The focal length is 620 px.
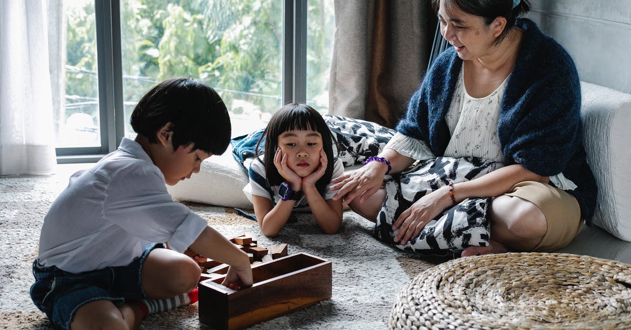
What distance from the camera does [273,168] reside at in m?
2.04

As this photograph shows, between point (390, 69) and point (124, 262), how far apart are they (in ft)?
7.23

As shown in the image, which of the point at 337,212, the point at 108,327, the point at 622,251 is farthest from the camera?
the point at 337,212

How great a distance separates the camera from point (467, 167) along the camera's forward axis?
6.19 feet

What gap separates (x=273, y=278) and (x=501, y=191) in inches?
30.3

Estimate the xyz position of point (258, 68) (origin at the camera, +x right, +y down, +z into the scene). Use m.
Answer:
(-0.32, -0.54, 3.44)

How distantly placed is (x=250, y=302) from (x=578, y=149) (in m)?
1.09

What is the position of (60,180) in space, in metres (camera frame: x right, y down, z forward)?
(-1.14, 0.07, 2.76)

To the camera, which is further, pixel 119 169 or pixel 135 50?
pixel 135 50

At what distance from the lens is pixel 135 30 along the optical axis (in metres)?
3.20

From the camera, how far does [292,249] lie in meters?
1.90

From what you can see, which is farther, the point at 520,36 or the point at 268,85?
the point at 268,85

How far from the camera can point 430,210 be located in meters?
1.81

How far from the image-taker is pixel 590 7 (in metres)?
2.04

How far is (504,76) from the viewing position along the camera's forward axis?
186cm

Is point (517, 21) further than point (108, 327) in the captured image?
Yes

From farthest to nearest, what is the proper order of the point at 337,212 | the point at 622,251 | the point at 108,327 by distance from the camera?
the point at 337,212, the point at 622,251, the point at 108,327

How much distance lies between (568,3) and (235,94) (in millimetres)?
1849

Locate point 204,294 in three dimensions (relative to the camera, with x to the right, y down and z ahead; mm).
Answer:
(-244, 284, 1354)

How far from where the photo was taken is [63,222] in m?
1.27

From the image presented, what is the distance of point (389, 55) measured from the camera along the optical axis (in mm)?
3275

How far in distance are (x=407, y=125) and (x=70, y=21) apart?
6.25 ft

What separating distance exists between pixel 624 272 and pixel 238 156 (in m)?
1.52
